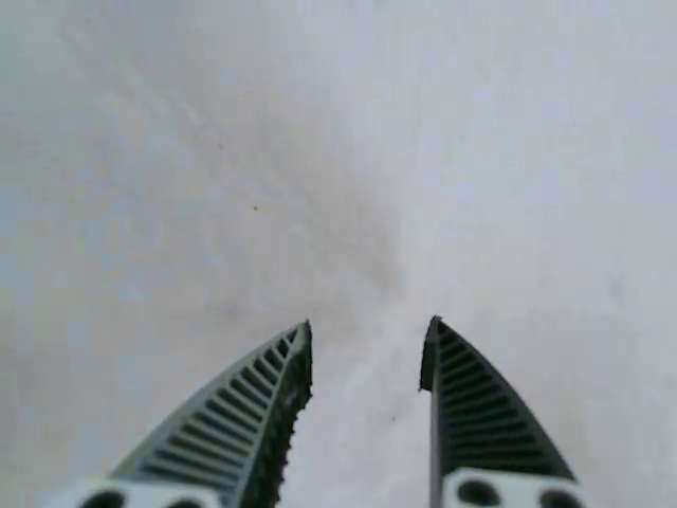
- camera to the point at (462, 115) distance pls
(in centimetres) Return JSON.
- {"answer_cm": 14.6}
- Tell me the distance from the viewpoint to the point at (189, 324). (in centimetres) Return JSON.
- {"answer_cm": 14.3}
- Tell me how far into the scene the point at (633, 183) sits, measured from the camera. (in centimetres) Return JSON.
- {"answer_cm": 15.5}
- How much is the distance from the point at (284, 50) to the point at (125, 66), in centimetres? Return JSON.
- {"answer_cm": 4.6}
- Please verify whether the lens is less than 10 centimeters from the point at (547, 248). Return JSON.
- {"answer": false}
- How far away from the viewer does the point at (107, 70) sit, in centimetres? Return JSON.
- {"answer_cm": 13.8}
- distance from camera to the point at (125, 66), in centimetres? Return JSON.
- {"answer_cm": 13.8}
